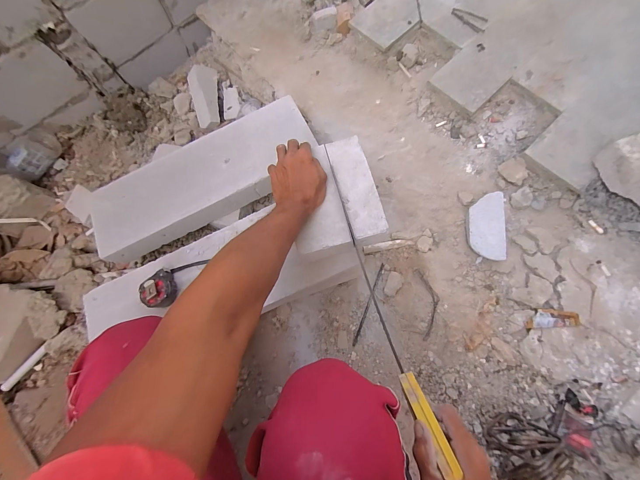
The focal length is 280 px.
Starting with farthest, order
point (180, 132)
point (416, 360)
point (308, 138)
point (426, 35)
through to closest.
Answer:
point (180, 132)
point (426, 35)
point (308, 138)
point (416, 360)

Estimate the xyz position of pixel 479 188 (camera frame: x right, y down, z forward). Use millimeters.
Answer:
(391, -127, 675)

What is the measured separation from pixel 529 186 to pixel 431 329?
1.358 ft

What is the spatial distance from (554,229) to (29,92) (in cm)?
145.6

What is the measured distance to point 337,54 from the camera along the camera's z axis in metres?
0.818

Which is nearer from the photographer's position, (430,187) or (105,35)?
(430,187)

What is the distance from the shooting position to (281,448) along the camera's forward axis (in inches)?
8.54

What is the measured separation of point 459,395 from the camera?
0.553 metres

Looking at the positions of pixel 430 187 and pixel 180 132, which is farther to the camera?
pixel 180 132

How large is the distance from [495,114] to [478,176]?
17.7cm

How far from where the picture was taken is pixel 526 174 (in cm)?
65.1

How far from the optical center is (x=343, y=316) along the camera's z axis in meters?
0.649

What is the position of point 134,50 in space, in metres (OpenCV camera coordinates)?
(-0.610, -0.626, 0.908)

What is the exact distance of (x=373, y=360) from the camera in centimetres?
60.6

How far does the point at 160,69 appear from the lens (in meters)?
1.008

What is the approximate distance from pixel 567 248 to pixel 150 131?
1201 mm

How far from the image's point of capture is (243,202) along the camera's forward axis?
70.4cm

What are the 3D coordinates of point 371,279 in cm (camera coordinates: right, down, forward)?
(12.2, 9.3, 65.4)

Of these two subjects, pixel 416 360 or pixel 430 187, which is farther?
pixel 430 187

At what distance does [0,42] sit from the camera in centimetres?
69.8

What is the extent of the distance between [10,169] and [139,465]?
1.123 metres

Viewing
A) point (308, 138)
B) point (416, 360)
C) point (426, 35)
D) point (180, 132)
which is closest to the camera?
point (416, 360)

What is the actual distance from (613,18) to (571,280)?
0.703 meters
